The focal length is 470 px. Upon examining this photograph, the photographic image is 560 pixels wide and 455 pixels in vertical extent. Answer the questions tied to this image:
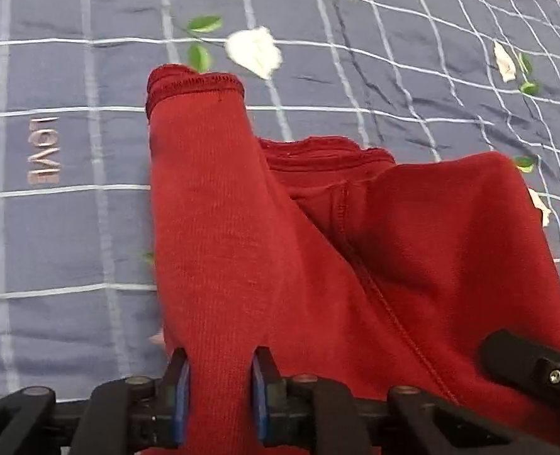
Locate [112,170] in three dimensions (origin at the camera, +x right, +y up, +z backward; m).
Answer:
(-0.108, 0.038, -0.288)

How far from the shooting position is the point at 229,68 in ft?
1.12

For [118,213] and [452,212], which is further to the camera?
[118,213]

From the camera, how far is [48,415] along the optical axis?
0.262 feet

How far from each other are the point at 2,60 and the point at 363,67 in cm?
29.4

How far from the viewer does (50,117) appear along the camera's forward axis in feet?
0.94

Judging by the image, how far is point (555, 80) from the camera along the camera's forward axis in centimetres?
48.8

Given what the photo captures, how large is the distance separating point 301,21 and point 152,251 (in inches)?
9.43

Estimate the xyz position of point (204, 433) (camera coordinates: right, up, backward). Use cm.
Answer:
(-2.1, -6.1, -12.6)

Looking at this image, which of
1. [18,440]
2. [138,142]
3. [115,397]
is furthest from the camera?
[138,142]

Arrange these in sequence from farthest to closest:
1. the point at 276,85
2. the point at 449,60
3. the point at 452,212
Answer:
the point at 449,60, the point at 276,85, the point at 452,212

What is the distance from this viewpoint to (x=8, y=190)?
0.26m

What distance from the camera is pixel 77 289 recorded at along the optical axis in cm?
25.6

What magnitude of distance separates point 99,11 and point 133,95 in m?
0.09

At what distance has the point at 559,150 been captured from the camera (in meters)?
0.45

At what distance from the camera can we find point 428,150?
1.234ft

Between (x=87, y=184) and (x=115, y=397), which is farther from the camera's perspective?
(x=87, y=184)

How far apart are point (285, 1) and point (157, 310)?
286mm

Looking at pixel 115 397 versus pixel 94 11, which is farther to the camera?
pixel 94 11

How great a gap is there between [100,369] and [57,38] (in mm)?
247

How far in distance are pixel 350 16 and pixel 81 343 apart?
0.35 meters

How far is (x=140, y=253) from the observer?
0.902 ft

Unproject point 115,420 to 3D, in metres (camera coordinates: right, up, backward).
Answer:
(-0.030, -0.036, -0.077)
